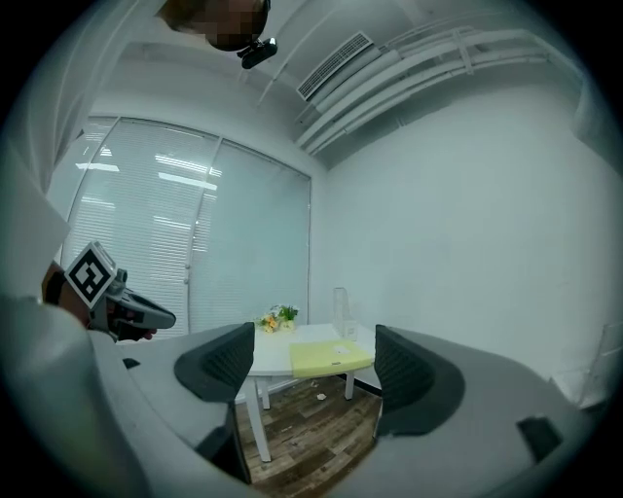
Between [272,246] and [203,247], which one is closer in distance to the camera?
[203,247]

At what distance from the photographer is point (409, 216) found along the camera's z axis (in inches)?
45.08

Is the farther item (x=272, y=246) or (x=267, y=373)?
(x=272, y=246)

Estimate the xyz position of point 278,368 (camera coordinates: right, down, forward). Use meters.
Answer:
(-0.136, 0.481, 0.488)

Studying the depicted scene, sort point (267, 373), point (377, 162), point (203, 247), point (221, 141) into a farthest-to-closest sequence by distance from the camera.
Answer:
point (377, 162) → point (221, 141) → point (203, 247) → point (267, 373)

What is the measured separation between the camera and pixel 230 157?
1.21 meters

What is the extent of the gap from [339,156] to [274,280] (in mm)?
2047

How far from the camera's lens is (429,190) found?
1018mm

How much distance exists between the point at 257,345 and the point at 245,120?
7.427 ft

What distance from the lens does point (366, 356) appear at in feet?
1.71

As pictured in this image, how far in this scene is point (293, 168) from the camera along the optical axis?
1.71 m

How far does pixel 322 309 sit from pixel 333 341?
0.94 metres

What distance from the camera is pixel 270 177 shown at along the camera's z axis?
4.876 ft

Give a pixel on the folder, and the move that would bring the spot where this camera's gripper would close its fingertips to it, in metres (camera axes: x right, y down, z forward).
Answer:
(331, 358), offset (0.084, 0.400, 0.416)

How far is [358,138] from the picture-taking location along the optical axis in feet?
5.91

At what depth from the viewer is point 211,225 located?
1.05 m

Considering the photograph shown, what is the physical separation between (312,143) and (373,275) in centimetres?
188.5

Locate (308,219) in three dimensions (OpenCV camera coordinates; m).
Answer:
(-0.056, -0.356, 1.740)
